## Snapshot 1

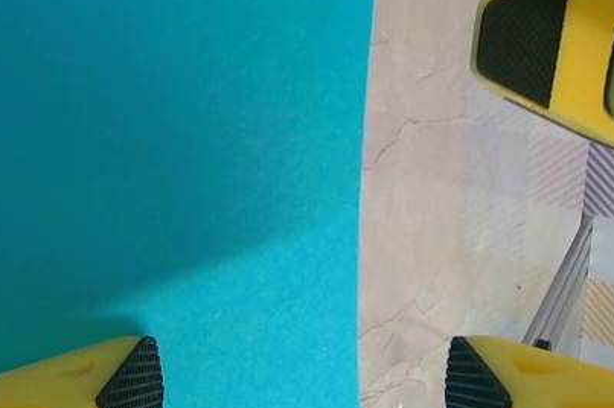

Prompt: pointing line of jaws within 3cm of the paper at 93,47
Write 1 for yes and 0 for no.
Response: 0

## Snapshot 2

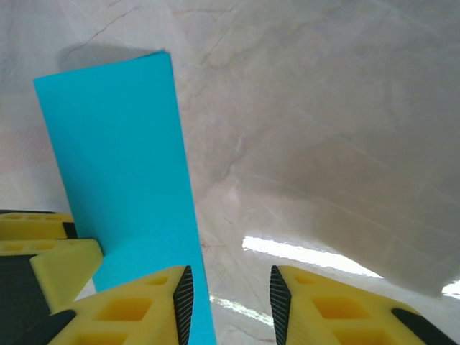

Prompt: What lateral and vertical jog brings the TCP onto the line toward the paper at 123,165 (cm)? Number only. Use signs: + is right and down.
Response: (-5.7, -1.0)

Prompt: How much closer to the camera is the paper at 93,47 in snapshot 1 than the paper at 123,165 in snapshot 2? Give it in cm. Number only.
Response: 4.0

